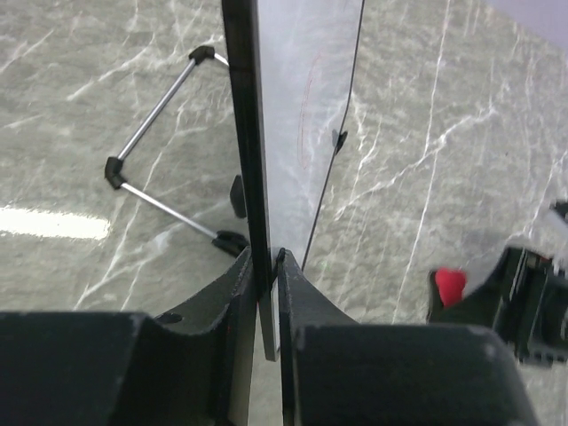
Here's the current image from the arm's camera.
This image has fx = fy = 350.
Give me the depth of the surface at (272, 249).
12.8 cm

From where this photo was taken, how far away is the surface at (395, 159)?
41.8 cm

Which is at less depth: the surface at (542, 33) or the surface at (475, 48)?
the surface at (475, 48)

